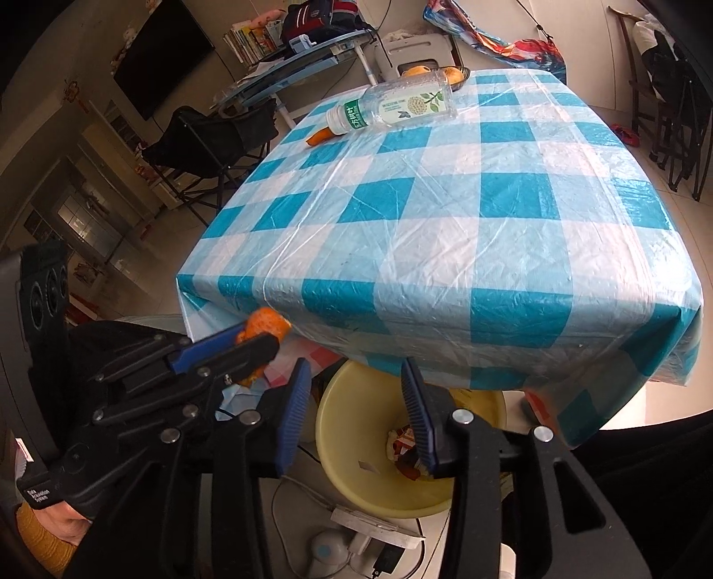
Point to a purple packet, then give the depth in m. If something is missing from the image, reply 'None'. None
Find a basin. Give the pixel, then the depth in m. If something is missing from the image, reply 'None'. column 352, row 441, 0.35 m
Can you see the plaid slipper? no
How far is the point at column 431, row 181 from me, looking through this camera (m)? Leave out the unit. 0.20
